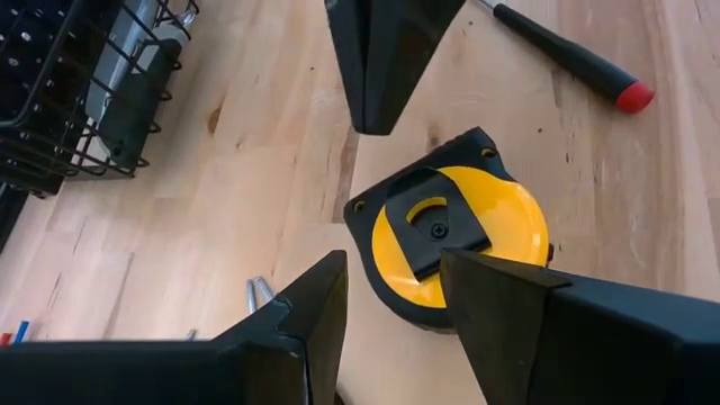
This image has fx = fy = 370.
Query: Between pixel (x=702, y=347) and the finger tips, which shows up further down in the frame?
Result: In the frame, pixel (x=702, y=347) appears further down.
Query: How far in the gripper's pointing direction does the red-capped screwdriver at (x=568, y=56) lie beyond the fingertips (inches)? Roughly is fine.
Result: Roughly 5 inches ahead of the tips.
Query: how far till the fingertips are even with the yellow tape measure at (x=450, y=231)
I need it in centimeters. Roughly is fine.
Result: That'd be 3 centimeters.
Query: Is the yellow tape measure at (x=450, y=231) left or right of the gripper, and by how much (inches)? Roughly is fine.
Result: Should be 1 inch to the right.
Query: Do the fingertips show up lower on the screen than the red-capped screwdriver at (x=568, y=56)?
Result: Yes.
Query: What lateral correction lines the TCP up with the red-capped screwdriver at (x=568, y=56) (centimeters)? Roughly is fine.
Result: Estimate: 10 centimeters to the right.
